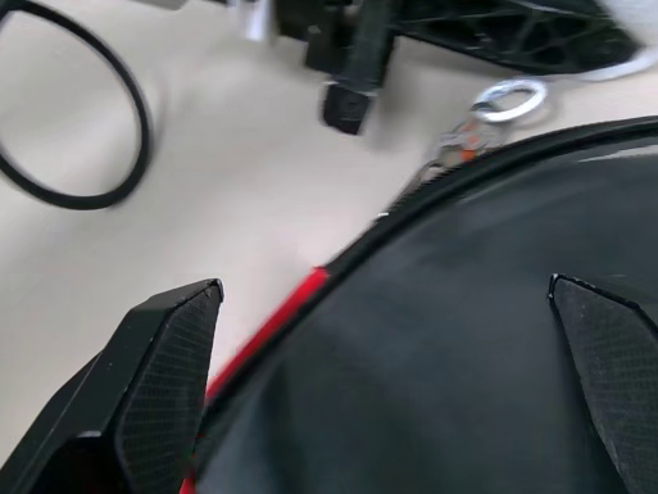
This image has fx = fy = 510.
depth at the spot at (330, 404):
10.4 cm
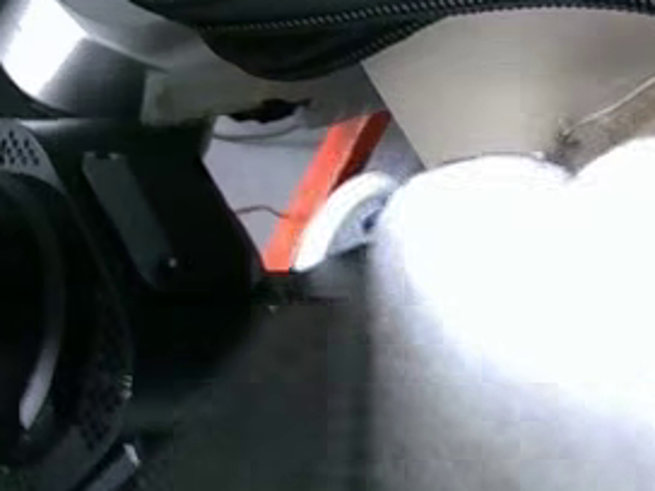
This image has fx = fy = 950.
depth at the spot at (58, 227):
20.4 cm
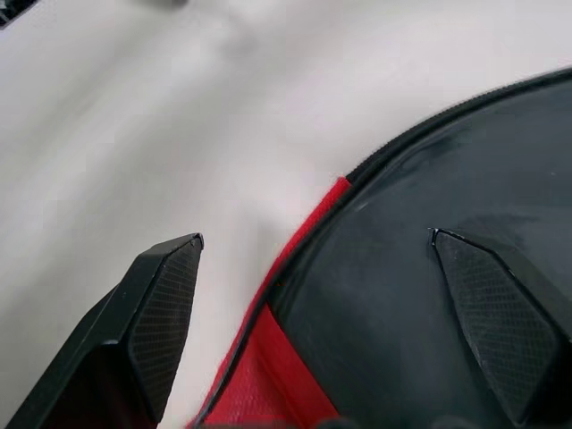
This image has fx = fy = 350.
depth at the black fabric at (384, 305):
10.3 cm
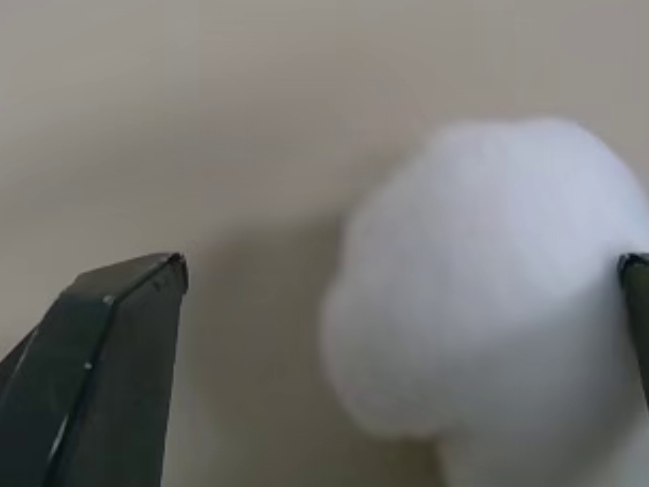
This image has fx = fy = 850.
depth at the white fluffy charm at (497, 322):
9.6 cm
